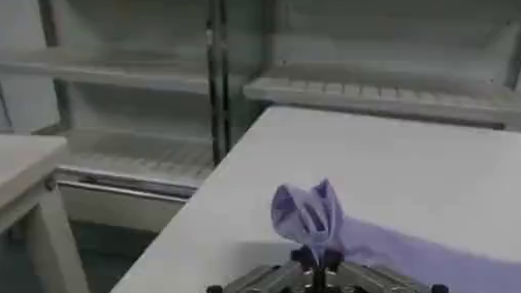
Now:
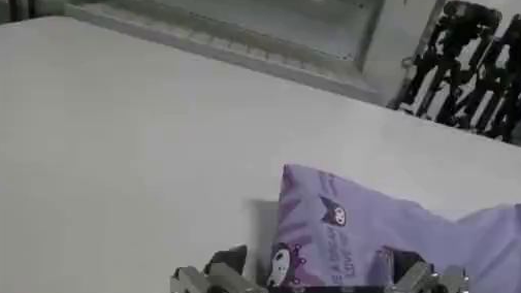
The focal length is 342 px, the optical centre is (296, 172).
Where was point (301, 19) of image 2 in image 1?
[441, 50]
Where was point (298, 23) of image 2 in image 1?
[438, 55]
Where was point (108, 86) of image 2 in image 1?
[353, 171]
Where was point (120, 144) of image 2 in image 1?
[409, 236]
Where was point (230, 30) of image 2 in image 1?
[372, 76]
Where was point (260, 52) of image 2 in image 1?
[410, 93]
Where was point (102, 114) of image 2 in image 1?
[373, 204]
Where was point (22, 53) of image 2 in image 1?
[277, 151]
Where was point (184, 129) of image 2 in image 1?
[442, 209]
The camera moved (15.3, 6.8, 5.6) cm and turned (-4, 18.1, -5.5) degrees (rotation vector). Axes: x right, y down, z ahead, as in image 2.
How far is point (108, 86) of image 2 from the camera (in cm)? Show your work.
Same point in image 1: (353, 171)
Lens distortion: small
With the camera's turn undone = (353, 171) rotated by (4, -18.1, 5.5) degrees = (245, 147)
Disparity in x = 245 - 108 = 137 px
Pixels from centre = 245 - 296 = -51 px
Depth = (focal length * move right - pixels from centre * move ahead) / disparity = (342 * 15.3 - (-51) * 5.6) / 137 = (5232.6 - (-285.6)) / 137 = 5518.2 / 137 = 40.3 cm
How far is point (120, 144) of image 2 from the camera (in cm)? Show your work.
Same point in image 1: (409, 236)
Lens distortion: small
With the camera's turn undone = (409, 236) rotated by (4, -18.1, 5.5) degrees = (292, 214)
Disparity in x = 292 - 120 = 172 px
Pixels from centre = 292 - 296 = -4 px
Depth = (focal length * move right - pixels from centre * move ahead) / disparity = (342 * 15.3 - (-4) * 5.6) / 172 = (5232.6 - (-22.4)) / 172 = 5255 / 172 = 30.6 cm
